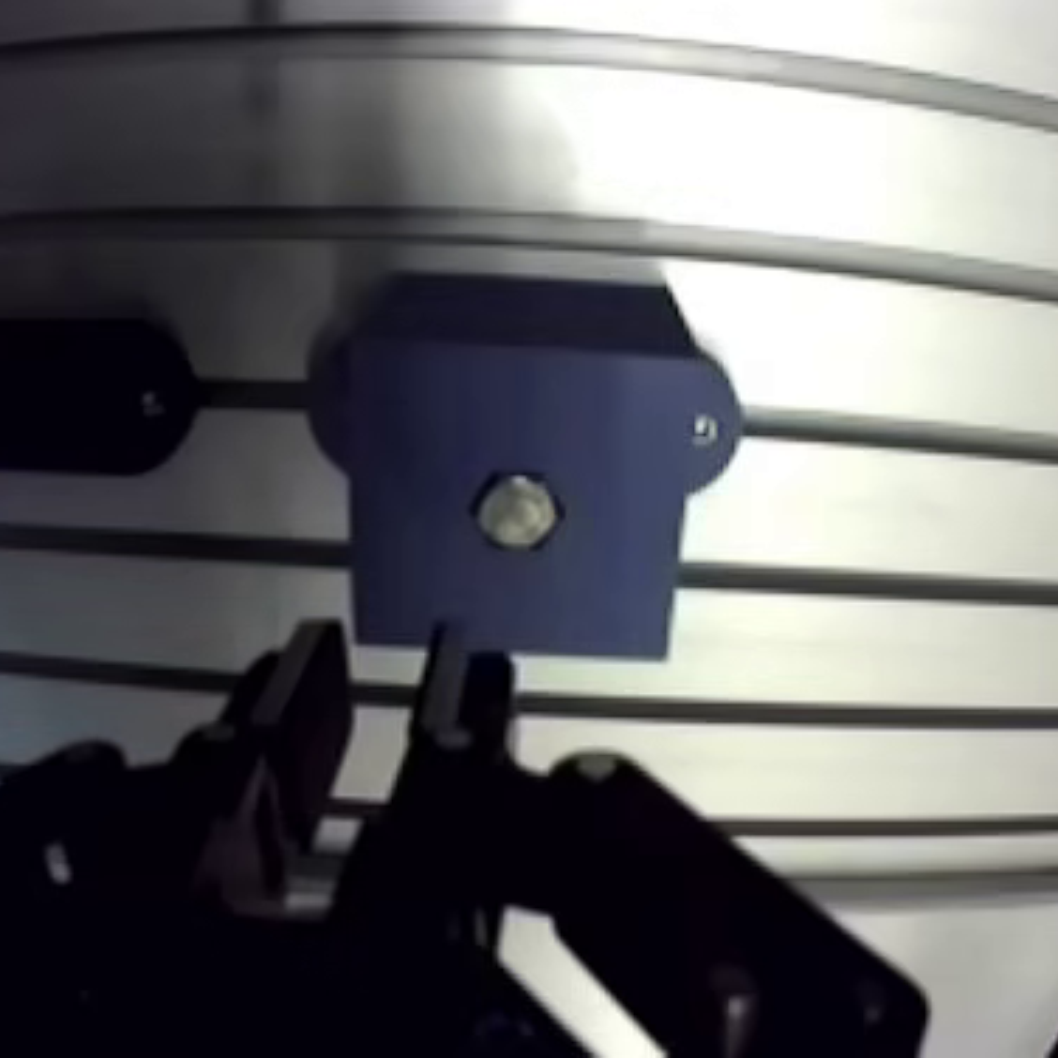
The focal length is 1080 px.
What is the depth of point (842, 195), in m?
0.270
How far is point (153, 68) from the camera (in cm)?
24.9
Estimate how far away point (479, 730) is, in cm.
14.5
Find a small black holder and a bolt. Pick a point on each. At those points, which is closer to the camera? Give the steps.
Small black holder: pixel (26, 395), depth ≈ 27.9 cm
Bolt: pixel (519, 516), depth ≈ 23.3 cm
Depths: 23.3 < 27.9
Closer to the camera: bolt
